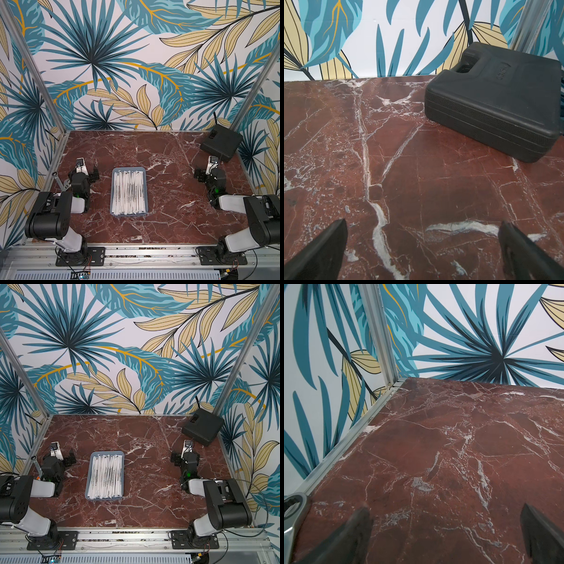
Report the horizontal and vertical correction that brings the gripper in line with the wrench at x=284, y=515.
A. 185 millimeters left, 81 millimeters down B. 185 millimeters right, 81 millimeters up C. 185 millimeters left, 81 millimeters up D. 185 millimeters right, 81 millimeters down
=> A. 185 millimeters left, 81 millimeters down
If the hand keeps moving straight where it points, how far until the fingertips are level with the wrench at x=284, y=515?
A. 103 millimeters B. 54 millimeters
=> B. 54 millimeters
